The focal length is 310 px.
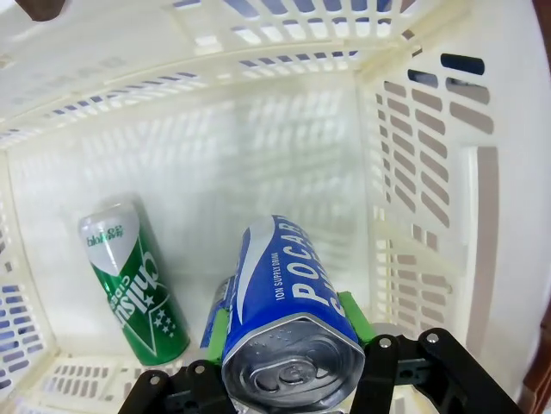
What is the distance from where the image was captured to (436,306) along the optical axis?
0.164 meters

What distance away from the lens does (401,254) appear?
20.8 cm

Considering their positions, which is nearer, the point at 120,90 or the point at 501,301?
the point at 501,301

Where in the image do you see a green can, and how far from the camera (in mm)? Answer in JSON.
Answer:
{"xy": [133, 285], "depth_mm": 214}

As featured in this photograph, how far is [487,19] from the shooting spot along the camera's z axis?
0.078m

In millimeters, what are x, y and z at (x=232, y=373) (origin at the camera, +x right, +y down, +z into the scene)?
(-19, 55, 106)

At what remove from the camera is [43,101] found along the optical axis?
0.134 meters

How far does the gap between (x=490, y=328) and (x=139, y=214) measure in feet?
0.859

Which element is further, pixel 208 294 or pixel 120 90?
pixel 208 294

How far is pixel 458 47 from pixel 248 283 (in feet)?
0.454

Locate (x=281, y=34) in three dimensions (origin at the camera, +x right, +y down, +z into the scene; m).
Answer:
(0.000, -0.090, 0.129)

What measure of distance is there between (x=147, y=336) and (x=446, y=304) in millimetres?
215

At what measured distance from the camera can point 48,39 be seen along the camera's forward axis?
0.236ft

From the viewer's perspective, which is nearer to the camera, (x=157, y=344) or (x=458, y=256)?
(x=458, y=256)

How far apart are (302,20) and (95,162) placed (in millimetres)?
212

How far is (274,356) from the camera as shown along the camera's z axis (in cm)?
10.6

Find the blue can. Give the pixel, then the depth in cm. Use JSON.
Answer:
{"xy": [289, 319], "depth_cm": 10.2}

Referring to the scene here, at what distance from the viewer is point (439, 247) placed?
15.6cm

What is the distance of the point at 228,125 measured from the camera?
9.30 inches
